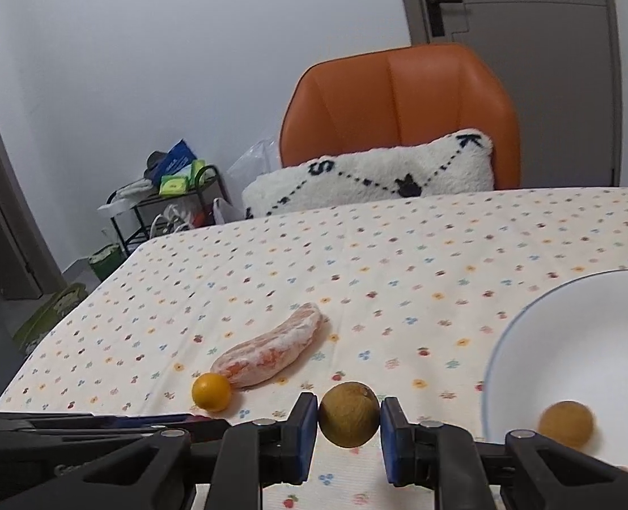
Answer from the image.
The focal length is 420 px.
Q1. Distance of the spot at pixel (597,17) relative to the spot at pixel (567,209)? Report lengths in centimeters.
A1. Roughly 156.1 cm.

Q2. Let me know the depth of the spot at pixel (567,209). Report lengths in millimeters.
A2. Roughly 368 mm.

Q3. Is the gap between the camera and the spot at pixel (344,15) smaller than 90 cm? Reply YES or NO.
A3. NO.

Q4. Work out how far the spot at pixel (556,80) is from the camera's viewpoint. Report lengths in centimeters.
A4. Roughly 143.5 cm.

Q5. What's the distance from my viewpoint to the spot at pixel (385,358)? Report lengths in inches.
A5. Roughly 10.0 in.

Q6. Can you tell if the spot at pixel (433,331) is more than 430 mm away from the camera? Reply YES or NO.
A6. NO.

